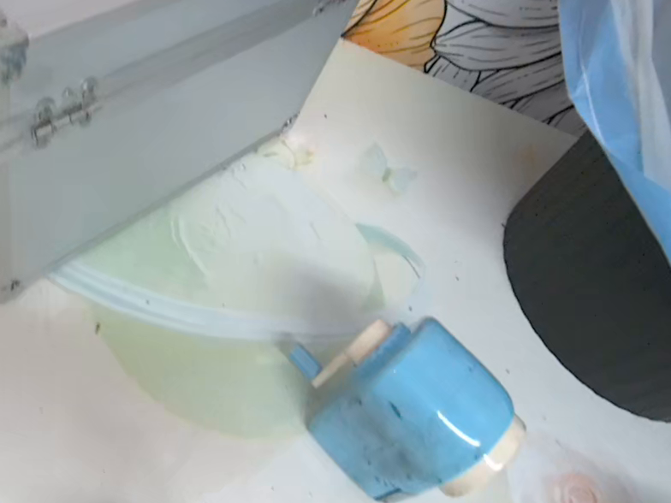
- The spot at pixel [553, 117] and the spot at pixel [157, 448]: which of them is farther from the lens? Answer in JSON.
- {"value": "spot at pixel [553, 117]"}
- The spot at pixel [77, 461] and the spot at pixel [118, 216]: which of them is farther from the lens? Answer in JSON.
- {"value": "spot at pixel [118, 216]"}
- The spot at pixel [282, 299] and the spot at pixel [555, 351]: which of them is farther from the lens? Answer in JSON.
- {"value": "spot at pixel [555, 351]"}
